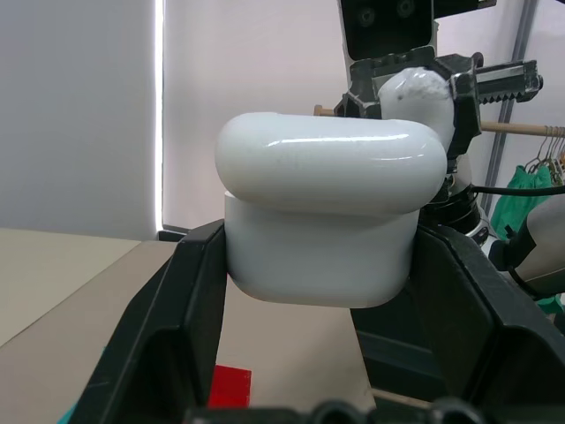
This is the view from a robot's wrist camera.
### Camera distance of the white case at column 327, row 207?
77 mm

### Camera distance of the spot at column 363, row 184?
72 mm

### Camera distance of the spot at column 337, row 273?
88 mm

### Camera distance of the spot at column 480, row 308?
61 mm

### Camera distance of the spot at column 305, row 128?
74 mm

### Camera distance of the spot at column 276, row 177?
73 mm

